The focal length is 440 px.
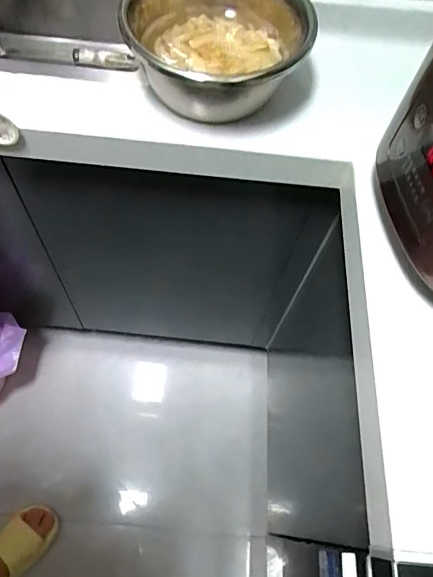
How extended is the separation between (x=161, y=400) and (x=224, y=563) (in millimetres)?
435

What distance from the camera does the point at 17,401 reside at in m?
1.143

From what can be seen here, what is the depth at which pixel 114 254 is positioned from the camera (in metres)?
0.895

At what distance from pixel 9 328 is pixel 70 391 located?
0.267 meters

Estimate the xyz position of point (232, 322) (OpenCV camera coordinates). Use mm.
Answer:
(39, 85, 1074)

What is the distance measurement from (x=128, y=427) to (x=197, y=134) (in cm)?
88.4

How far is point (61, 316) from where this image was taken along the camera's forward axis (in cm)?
114.0

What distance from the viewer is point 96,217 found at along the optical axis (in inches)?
30.52

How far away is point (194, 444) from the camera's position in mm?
1188

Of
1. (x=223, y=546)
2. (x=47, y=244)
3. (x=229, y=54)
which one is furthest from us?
(x=223, y=546)

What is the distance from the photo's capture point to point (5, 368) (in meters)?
1.010

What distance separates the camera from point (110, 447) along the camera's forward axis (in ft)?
3.872

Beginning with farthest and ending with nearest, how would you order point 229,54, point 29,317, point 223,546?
point 29,317 > point 223,546 > point 229,54

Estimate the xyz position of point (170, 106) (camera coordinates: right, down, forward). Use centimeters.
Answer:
(-5.7, -22.3, 55.1)

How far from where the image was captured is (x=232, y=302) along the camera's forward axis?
100.9 cm

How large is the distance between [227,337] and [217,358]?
4.18 inches

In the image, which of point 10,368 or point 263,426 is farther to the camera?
point 263,426

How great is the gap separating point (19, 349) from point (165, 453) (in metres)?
0.482

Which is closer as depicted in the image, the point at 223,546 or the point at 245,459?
the point at 223,546

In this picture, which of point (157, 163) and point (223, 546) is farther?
point (223, 546)

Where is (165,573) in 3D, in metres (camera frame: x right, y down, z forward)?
(-0.120, 0.666, 0.986)

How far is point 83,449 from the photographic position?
1.172 m

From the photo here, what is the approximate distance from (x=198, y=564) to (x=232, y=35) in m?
1.044
